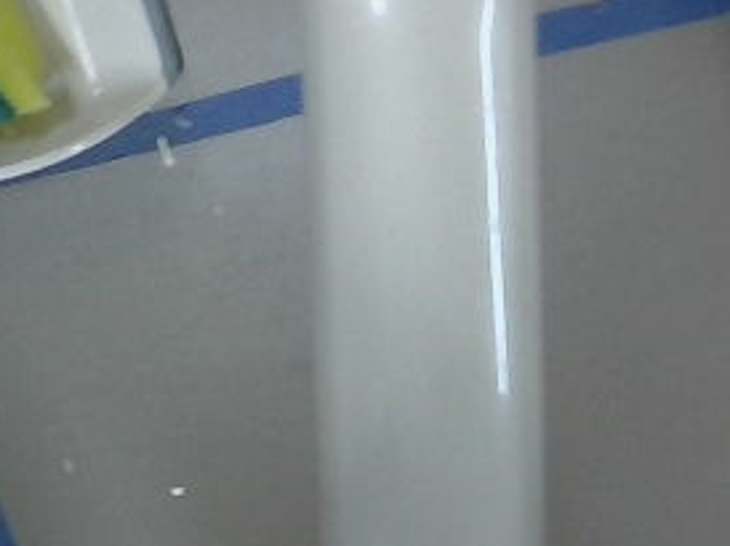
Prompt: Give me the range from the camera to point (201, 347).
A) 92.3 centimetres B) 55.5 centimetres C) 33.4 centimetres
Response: C

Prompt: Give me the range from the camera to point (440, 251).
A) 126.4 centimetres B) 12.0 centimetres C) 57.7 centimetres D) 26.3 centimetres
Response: B

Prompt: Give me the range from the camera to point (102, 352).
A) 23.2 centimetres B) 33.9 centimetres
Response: B

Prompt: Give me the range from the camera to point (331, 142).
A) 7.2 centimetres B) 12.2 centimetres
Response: B

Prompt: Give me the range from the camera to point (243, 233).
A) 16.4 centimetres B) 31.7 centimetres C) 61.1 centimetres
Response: B

